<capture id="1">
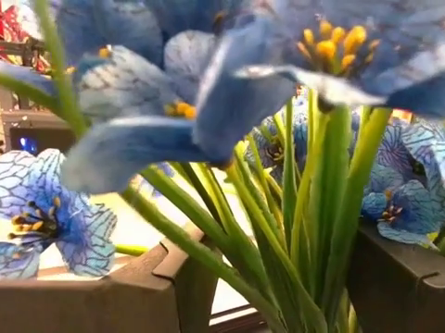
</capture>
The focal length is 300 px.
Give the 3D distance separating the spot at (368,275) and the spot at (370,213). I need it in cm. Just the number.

1.9

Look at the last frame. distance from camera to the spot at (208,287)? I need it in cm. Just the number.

8.4

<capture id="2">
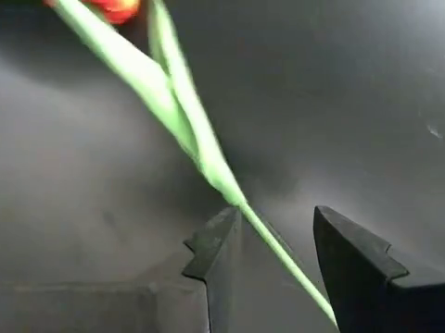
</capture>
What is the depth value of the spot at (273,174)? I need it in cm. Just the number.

16.1

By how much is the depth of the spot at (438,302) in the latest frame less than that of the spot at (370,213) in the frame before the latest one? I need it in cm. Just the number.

4.3

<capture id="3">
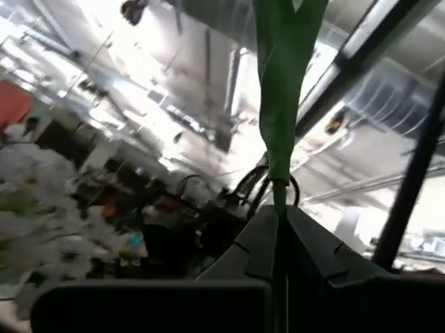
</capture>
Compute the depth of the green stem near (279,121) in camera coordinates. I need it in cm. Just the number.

10.7

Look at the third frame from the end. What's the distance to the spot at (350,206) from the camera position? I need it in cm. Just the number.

7.8

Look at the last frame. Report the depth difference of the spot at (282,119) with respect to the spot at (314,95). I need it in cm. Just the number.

-201.5

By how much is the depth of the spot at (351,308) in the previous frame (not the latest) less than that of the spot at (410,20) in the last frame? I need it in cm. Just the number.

121.1

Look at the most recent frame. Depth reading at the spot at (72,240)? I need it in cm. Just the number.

25.6

